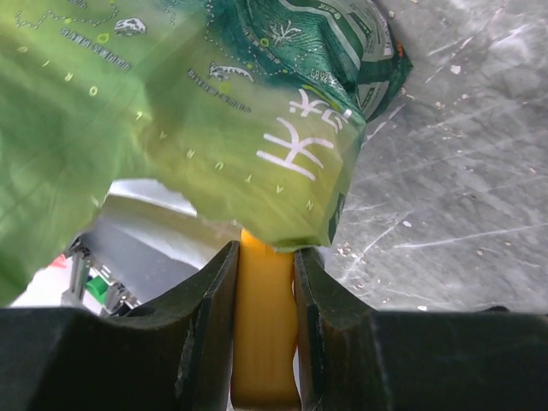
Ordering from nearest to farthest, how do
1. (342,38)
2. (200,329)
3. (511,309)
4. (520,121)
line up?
(200,329) → (342,38) → (520,121) → (511,309)

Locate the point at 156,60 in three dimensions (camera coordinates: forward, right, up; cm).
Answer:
(13.0, -4.8, 5.6)

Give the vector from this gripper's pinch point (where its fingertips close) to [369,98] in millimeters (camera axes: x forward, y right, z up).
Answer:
(75, 65, 89)

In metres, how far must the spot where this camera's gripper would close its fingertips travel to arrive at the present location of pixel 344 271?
0.266

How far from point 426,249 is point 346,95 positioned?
22.1cm

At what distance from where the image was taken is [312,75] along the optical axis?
15.8 cm

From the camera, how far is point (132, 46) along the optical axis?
130mm

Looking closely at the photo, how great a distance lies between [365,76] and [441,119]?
0.336 feet

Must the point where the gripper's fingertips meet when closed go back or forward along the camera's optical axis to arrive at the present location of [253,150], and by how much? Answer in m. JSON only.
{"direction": "back", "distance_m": 0.020}

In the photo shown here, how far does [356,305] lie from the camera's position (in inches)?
3.05

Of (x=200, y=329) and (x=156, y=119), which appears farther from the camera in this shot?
(x=156, y=119)

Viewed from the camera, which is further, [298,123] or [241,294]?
[298,123]

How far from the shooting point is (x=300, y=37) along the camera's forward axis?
0.162 meters

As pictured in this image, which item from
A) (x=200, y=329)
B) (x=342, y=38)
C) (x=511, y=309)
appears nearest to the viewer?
(x=200, y=329)

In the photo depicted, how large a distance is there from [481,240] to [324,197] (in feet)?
0.757

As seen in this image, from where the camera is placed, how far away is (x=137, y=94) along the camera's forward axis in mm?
122

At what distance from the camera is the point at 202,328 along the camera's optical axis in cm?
7.1

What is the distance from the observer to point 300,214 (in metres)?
0.123

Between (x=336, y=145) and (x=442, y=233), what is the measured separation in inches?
8.48

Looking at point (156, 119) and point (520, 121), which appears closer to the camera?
point (156, 119)

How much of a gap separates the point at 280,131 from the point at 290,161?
15 mm

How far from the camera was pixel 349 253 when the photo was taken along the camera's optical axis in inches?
14.91

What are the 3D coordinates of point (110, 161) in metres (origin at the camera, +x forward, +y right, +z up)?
(0.118, -0.060, 0.015)

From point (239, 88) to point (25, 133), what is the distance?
0.081 m

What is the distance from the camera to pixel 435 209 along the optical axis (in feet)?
0.989

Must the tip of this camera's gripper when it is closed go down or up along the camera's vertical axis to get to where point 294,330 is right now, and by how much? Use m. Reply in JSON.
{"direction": "down", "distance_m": 0.020}

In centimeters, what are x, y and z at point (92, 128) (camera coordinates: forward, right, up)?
(12.0, -6.7, 2.7)
